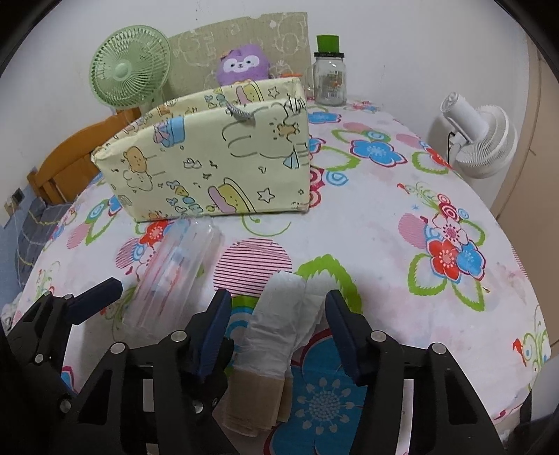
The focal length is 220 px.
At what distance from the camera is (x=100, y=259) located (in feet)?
0.59

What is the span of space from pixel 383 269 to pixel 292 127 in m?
0.12

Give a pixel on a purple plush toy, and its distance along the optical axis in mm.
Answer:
(242,64), 390 mm

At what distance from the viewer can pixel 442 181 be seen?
0.673 ft

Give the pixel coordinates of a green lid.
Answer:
(328,43)

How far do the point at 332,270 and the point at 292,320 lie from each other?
5.1cm

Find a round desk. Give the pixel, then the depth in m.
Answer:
(384, 224), 0.168 m

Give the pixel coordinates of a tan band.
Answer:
(254,400)

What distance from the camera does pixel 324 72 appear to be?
0.37m

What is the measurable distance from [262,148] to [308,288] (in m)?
0.10

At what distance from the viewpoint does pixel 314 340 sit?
0.379ft

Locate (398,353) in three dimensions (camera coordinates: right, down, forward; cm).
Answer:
(4.4, 4.1, 6.1)

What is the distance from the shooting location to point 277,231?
17.7cm

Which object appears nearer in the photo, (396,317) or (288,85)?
(396,317)

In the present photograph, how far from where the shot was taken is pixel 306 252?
0.522 ft

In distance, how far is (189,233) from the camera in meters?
0.17

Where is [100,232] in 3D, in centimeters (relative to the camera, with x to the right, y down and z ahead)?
(-23.3, -0.9, 21.1)

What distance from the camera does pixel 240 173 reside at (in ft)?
0.50

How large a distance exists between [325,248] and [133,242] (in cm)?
18.9

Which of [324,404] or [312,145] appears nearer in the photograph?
[324,404]
